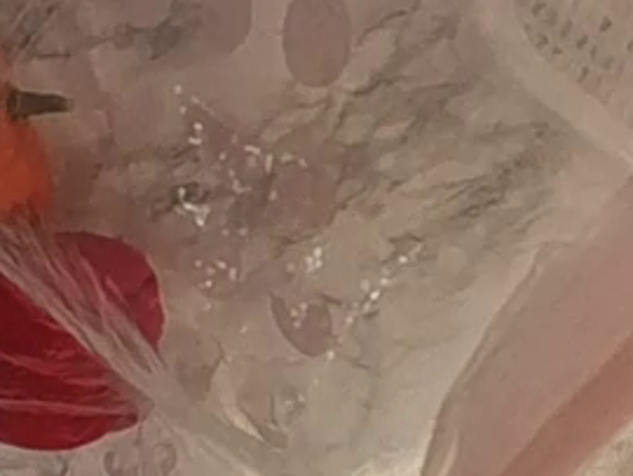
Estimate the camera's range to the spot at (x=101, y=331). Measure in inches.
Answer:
10.7 inches
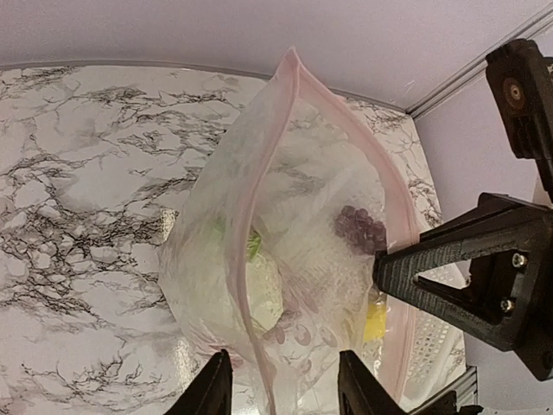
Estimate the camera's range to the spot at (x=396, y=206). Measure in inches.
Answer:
4.8 inches
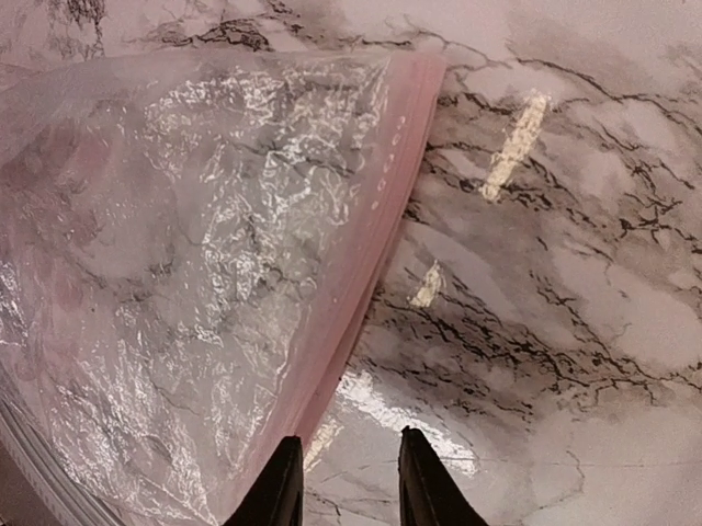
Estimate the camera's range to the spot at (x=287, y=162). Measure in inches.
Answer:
5.1 inches
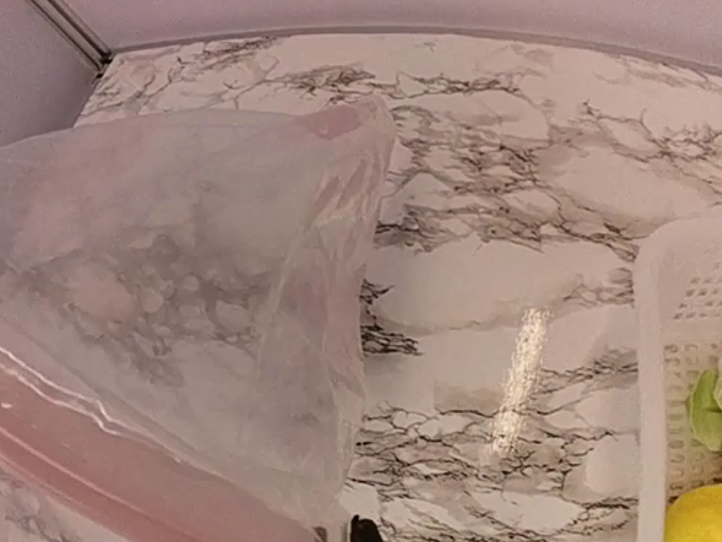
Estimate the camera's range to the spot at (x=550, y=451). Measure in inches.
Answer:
12.1 inches
